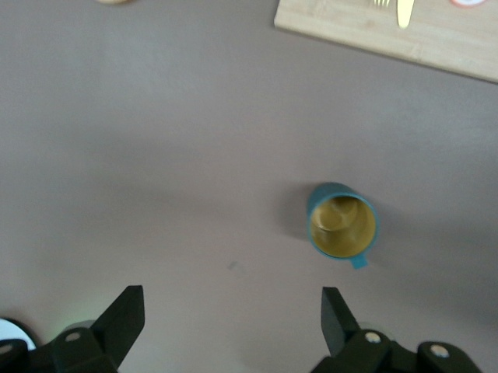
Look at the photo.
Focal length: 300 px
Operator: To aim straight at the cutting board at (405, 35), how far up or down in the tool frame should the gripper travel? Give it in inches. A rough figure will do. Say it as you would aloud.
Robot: up: nine inches
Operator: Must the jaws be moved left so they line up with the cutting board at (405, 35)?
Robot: no
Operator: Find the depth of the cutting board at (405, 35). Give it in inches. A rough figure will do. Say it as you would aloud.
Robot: fifteen inches
